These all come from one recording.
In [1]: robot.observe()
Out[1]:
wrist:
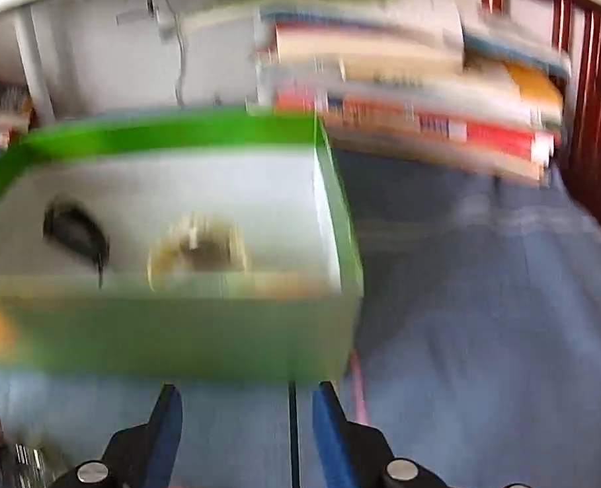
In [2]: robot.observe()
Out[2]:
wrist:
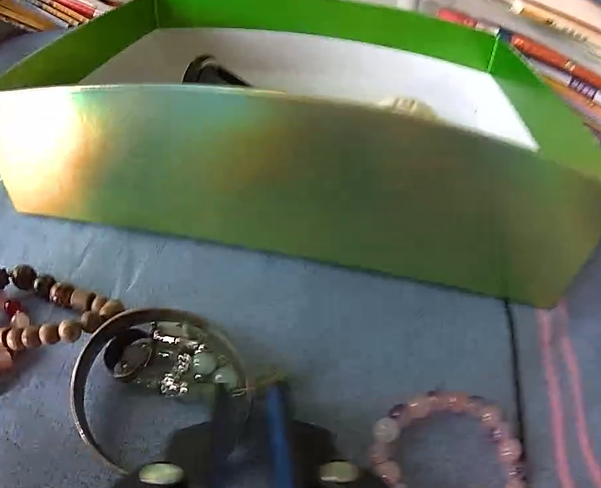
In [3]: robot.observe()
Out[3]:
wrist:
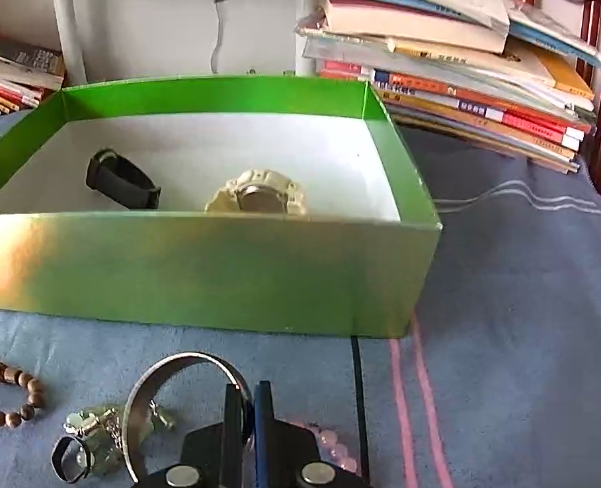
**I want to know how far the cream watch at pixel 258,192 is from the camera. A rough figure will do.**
About 0.25 m.

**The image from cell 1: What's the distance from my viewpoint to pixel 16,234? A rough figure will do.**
About 0.30 m.

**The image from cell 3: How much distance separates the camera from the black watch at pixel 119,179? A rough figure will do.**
About 0.28 m.

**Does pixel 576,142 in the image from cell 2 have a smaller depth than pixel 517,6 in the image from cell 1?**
Yes.

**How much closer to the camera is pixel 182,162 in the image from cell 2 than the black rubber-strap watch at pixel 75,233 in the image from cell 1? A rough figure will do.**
0.12 m.

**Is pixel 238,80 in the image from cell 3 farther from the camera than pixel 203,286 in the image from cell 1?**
Yes.

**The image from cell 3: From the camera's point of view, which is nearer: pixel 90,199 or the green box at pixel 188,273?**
The green box at pixel 188,273.

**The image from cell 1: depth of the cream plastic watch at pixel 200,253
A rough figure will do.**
About 0.25 m.

